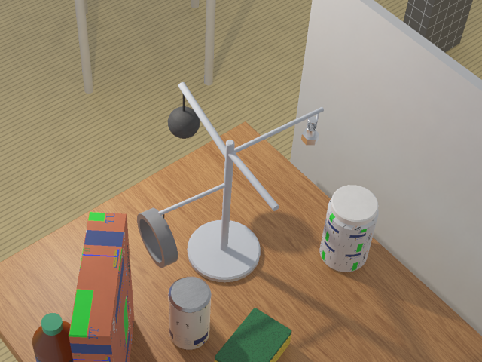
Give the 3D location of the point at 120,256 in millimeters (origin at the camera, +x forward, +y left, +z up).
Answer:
(1276, 165, -103)

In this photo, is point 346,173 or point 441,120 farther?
point 346,173

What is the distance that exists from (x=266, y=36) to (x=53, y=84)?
0.728m

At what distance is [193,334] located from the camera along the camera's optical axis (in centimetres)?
147.1

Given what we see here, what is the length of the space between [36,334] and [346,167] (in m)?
0.806

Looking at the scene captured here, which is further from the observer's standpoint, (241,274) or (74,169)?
(74,169)

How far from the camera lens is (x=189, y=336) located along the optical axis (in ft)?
4.837

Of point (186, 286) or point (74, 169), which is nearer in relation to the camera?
point (186, 286)

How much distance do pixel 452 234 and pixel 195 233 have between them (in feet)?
1.614

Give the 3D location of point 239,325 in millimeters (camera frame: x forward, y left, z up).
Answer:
(1499, 2, -232)

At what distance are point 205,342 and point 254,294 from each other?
12.8cm

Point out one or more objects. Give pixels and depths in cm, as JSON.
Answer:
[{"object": "bottle", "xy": [52, 340], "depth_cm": 134.8}]

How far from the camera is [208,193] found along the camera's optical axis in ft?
4.835

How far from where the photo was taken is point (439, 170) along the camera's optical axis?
1.693 metres

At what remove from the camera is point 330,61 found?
179.5cm

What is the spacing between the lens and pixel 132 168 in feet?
8.991

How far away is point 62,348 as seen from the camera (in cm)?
135.7

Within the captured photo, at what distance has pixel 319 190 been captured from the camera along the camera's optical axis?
1739 millimetres
